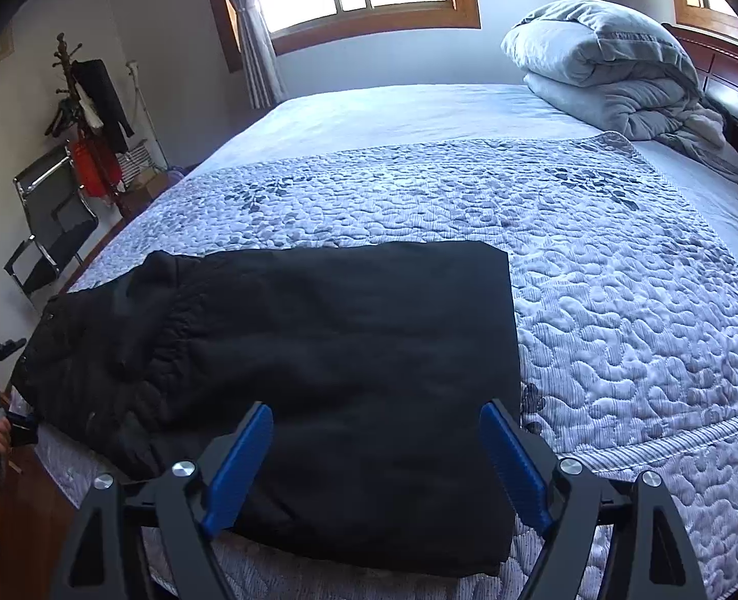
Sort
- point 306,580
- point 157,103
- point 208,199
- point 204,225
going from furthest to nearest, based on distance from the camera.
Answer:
1. point 157,103
2. point 208,199
3. point 204,225
4. point 306,580

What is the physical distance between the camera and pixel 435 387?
0.166m

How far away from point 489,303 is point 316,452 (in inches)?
5.62

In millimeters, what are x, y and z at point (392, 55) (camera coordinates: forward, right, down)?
(1647, 145, -1664)

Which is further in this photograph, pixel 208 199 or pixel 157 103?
pixel 157 103

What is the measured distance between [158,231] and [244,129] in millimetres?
2107

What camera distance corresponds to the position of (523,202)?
38.9cm

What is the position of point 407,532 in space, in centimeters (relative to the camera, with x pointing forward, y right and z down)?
(11.7, 1.8, 10.9)

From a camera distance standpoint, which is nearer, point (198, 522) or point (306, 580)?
point (198, 522)

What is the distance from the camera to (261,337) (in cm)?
20.8

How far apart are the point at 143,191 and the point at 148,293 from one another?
2.518 meters

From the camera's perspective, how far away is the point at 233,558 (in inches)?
5.81

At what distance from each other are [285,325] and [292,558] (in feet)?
0.532

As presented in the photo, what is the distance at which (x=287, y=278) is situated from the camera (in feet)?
0.774

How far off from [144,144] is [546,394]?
310.7 cm

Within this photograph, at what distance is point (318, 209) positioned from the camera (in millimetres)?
469

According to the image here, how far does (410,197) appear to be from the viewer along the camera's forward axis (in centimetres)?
44.8

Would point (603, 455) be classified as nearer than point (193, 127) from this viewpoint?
Yes

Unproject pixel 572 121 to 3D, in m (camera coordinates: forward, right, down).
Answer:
(0.720, 0.639, -0.583)

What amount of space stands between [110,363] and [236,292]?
0.595 feet

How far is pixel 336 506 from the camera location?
129 mm

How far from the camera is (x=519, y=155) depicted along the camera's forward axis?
0.538m

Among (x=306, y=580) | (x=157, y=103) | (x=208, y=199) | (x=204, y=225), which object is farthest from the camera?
(x=157, y=103)
